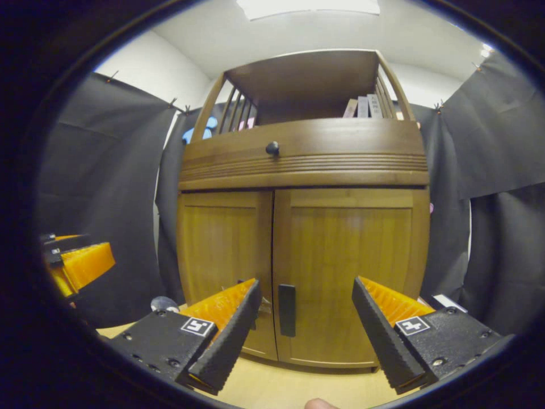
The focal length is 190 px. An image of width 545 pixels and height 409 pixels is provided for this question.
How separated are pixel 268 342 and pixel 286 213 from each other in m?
0.351

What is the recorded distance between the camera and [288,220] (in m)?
0.310

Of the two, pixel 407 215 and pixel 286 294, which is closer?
pixel 407 215

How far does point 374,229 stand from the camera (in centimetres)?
25.0

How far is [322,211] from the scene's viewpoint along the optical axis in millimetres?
289

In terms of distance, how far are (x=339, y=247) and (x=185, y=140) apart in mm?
1126

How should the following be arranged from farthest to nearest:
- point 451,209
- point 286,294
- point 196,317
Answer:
point 451,209
point 286,294
point 196,317

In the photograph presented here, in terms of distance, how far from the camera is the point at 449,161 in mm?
655

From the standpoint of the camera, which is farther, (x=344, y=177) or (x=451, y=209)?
(x=451, y=209)

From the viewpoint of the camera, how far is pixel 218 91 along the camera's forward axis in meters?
0.530

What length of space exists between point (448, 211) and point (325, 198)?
3.056ft

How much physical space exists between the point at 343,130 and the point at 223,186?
268 millimetres

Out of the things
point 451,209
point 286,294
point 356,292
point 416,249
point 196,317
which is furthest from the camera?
point 451,209

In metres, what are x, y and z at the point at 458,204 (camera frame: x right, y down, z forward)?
(1.016, -0.008, 0.608)

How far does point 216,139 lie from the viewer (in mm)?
410

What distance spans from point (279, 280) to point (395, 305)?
0.830 ft

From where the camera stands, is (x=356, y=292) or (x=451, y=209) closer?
(x=356, y=292)

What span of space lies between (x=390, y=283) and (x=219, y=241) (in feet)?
1.103

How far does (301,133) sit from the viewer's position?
1.064 feet

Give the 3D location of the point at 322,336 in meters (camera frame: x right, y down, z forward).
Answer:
(0.084, 0.299, 0.264)

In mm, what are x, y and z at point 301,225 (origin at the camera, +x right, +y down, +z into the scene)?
(48, 40, 300)

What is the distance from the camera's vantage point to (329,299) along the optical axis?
26.7cm

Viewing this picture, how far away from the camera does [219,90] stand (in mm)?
534
